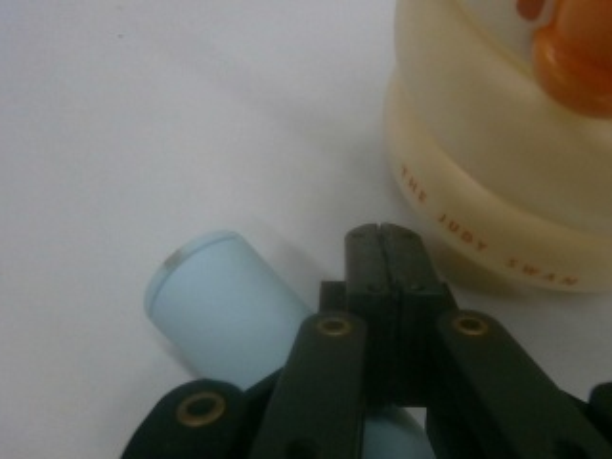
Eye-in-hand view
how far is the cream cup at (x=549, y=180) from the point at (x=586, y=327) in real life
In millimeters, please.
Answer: Around 62 mm
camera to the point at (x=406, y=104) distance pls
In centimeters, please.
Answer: Around 11.1 cm
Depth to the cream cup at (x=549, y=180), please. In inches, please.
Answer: Around 2.9 in
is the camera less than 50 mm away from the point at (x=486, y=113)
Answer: Nope
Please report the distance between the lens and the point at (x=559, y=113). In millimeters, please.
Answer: Around 65 mm
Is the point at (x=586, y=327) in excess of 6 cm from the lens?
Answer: Yep
